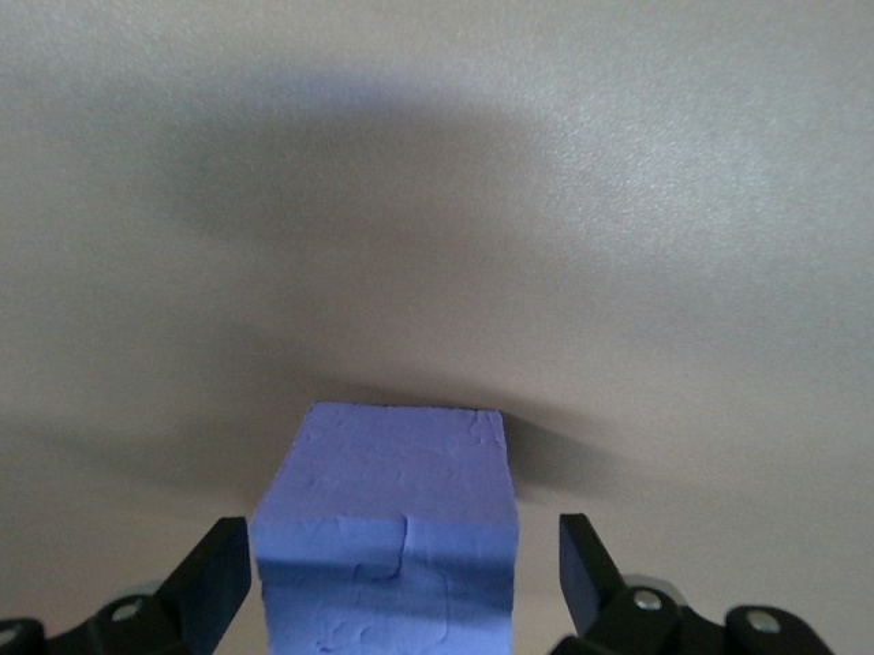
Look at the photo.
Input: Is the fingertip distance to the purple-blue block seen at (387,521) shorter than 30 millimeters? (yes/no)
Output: no
